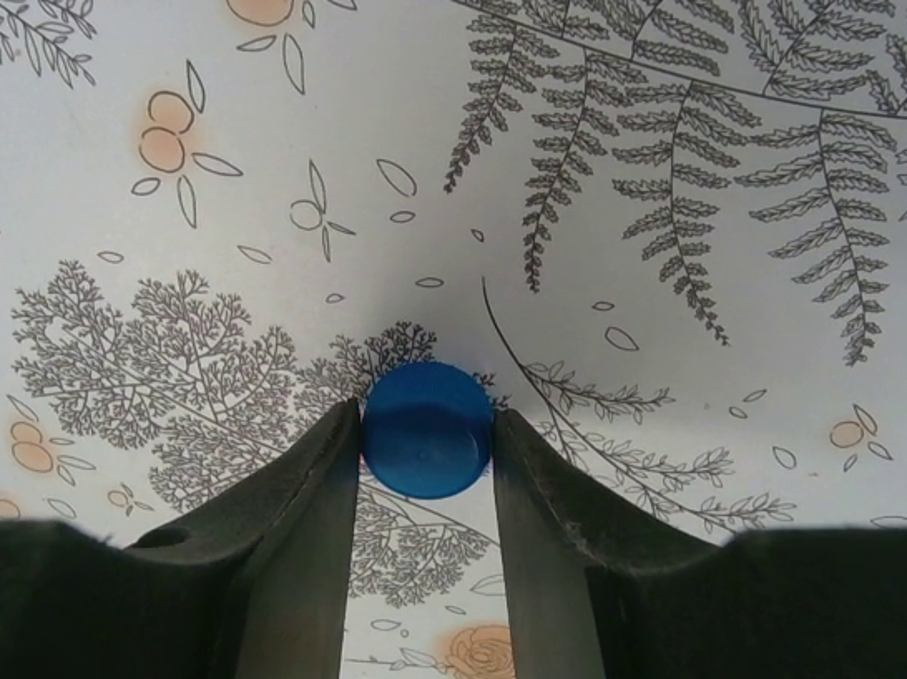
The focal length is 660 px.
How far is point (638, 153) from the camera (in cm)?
12.5
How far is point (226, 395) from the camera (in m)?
0.159
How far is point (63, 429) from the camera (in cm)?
16.8
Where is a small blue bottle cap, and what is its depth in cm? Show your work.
Location: (427, 439)
Edges: (426, 362), (426, 498)
Span in the image = 498 - 362 = 136 px
Real span ≈ 3.1 cm
Depth = focal length * real span / span in the image = 660 * 3.1 / 136 = 15.0 cm
